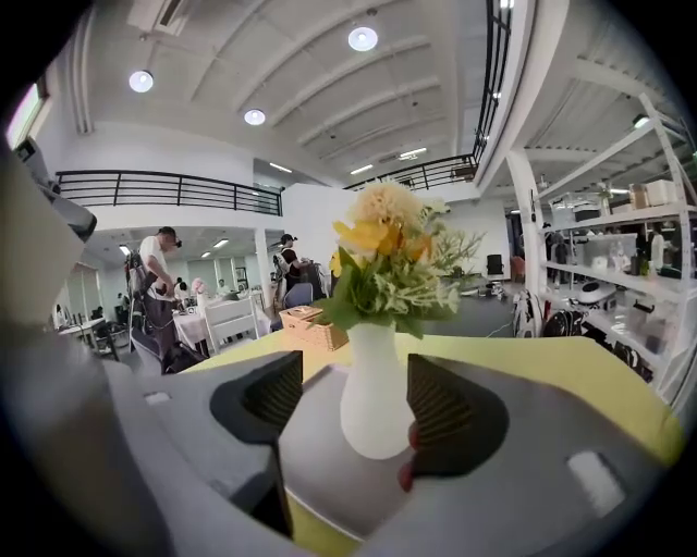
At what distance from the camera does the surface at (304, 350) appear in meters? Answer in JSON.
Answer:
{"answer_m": 0.54}
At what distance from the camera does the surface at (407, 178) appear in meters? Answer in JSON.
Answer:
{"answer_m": 4.50}
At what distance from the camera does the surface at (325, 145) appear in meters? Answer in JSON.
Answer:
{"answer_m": 5.16}
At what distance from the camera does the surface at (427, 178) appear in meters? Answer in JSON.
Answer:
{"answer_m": 4.29}
